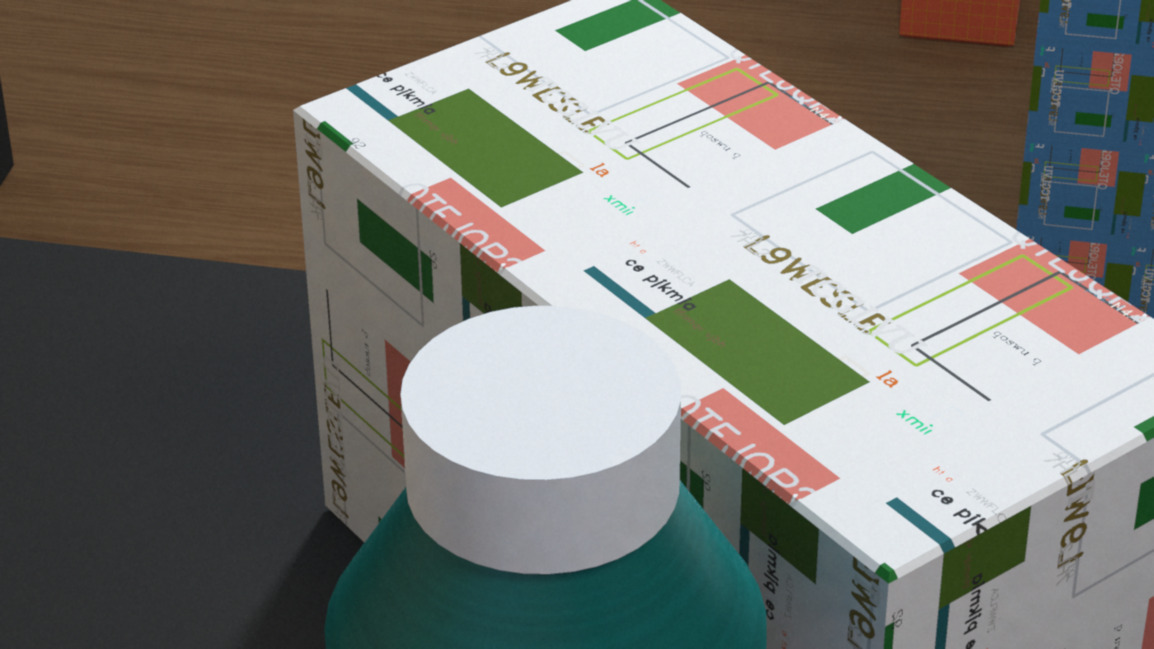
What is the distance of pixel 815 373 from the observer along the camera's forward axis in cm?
35.5

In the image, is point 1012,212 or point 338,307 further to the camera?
point 1012,212

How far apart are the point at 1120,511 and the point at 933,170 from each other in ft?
4.88

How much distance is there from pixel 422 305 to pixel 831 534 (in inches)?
3.45

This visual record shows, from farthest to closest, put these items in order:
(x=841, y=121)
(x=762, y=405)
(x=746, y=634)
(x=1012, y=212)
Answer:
(x=1012, y=212)
(x=841, y=121)
(x=762, y=405)
(x=746, y=634)

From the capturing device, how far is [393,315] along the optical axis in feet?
1.33

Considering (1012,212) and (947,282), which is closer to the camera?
(947,282)

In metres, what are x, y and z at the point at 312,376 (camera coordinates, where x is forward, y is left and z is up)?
(0.480, 0.045, -0.009)

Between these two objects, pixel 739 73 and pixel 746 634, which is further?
pixel 739 73

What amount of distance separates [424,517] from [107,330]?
0.668 feet

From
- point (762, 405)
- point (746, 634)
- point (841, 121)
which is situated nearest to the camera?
point (746, 634)

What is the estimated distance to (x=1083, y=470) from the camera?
33.9 cm

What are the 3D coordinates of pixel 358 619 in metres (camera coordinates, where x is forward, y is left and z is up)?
(0.311, 0.024, -0.033)

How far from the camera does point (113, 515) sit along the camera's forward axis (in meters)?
0.45

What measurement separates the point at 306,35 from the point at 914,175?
1601 mm

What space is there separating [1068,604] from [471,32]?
163.6 centimetres

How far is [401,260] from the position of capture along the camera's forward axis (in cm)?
39.6

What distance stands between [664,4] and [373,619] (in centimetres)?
14.9

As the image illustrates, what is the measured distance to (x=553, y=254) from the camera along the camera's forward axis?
1.233ft

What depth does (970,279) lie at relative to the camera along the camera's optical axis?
370 millimetres

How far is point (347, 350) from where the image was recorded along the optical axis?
0.42 meters

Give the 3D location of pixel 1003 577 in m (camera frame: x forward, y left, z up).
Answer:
(0.339, -0.052, -0.031)

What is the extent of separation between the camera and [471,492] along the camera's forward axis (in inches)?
11.46
